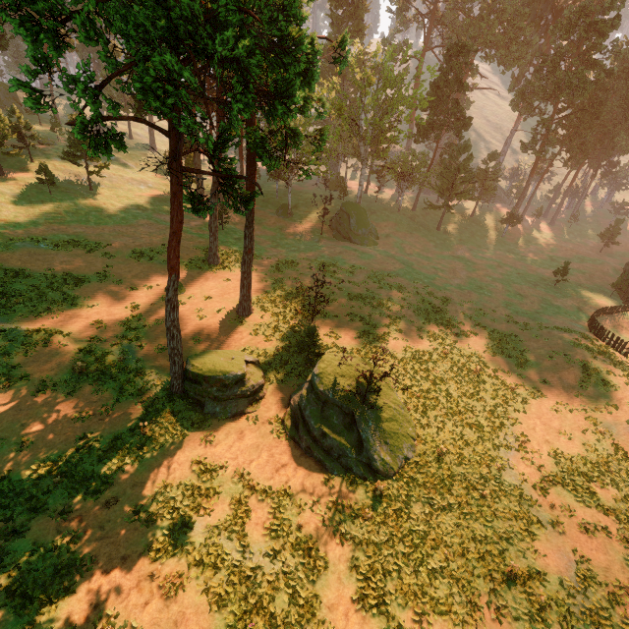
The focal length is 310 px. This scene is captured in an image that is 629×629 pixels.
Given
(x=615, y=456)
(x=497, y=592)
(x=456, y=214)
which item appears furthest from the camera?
(x=456, y=214)

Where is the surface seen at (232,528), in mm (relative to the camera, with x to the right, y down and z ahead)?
(-3496, 9107, 13398)

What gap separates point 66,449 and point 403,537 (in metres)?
16.5

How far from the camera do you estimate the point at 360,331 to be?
27312mm

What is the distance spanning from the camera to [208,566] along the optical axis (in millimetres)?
11930

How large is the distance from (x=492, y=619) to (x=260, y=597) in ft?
29.6

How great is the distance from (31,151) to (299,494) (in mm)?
56118

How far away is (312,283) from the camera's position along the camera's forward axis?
3397 cm

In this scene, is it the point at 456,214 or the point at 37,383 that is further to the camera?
the point at 456,214

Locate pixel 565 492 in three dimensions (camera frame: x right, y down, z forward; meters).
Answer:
(13.44, 9.54, 16.83)

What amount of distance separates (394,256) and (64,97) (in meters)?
87.6

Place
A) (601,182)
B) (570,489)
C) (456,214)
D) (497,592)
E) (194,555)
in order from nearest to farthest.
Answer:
(194,555)
(497,592)
(570,489)
(456,214)
(601,182)

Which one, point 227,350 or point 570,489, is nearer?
point 570,489

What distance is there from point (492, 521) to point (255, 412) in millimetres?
13550

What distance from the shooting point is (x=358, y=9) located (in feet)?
192

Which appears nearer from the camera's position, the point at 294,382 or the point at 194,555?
the point at 194,555

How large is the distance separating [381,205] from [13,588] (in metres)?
60.2

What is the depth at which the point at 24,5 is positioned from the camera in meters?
8.03

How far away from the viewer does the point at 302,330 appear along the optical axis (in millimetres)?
26469

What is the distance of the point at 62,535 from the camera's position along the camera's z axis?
1226 cm

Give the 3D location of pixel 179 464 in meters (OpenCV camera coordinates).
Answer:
(-6.68, 7.41, 15.54)

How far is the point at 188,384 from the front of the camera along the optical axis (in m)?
18.6

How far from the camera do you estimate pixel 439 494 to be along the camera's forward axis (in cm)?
1628
